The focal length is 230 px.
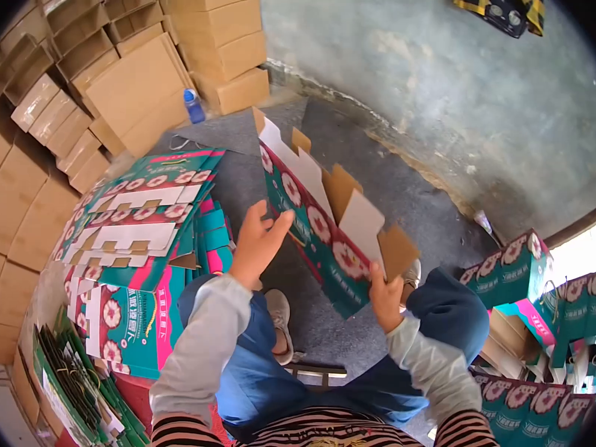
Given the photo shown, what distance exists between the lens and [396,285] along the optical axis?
337mm

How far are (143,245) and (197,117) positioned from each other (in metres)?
0.752

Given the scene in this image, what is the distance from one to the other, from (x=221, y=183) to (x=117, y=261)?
540 millimetres

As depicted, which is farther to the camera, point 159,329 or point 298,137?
point 159,329

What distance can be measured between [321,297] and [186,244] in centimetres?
47.4

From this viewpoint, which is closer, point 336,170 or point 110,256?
point 336,170

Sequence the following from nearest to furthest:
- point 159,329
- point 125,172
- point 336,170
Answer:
point 336,170 < point 159,329 < point 125,172

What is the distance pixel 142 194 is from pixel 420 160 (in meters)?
1.150

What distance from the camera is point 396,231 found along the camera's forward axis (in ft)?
1.009

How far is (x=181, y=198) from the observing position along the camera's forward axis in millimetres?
629

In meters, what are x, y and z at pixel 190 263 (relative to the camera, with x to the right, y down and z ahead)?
(-0.283, 0.105, 0.554)

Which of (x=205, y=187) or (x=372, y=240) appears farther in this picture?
(x=205, y=187)

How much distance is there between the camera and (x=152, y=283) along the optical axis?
0.432 metres

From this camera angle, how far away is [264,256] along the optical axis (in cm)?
30.1

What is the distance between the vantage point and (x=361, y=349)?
671 millimetres

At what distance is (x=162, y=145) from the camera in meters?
0.958

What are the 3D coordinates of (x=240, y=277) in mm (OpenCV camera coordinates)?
(-73, 68, 278)

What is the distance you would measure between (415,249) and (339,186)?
161 millimetres

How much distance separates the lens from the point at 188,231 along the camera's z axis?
56.9 centimetres

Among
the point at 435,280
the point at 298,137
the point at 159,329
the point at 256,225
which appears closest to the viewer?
the point at 256,225

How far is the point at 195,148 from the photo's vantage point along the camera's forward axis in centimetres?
93.8

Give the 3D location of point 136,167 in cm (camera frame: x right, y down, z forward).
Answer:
(-74.0, -27.1, 84.7)

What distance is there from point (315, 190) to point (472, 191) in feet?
2.953
